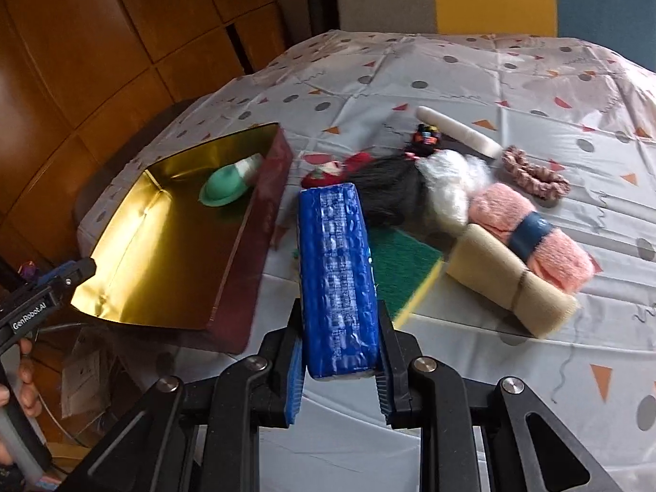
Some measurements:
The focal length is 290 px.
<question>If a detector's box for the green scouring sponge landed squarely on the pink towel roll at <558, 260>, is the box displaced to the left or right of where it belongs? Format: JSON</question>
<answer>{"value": "right"}</answer>
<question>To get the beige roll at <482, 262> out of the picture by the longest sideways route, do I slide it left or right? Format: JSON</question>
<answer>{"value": "left"}</answer>
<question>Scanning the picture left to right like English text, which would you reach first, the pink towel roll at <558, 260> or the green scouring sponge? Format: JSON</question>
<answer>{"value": "the green scouring sponge"}</answer>
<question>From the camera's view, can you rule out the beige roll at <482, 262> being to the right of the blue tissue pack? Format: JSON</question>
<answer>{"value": "no"}</answer>
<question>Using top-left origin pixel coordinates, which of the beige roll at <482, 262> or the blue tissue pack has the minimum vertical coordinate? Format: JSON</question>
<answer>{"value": "the beige roll"}</answer>
